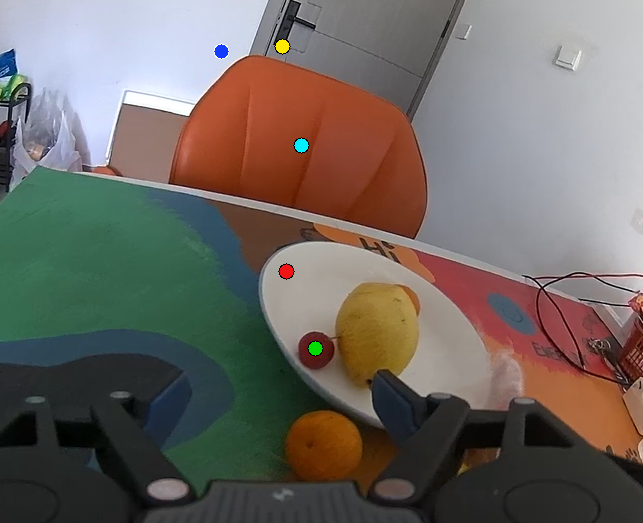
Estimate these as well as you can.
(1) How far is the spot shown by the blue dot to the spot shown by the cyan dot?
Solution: 1147 mm
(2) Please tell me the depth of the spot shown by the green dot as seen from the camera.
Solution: 253 mm
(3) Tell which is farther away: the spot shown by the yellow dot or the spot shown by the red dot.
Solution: The spot shown by the yellow dot
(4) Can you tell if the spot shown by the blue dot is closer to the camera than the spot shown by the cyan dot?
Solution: No
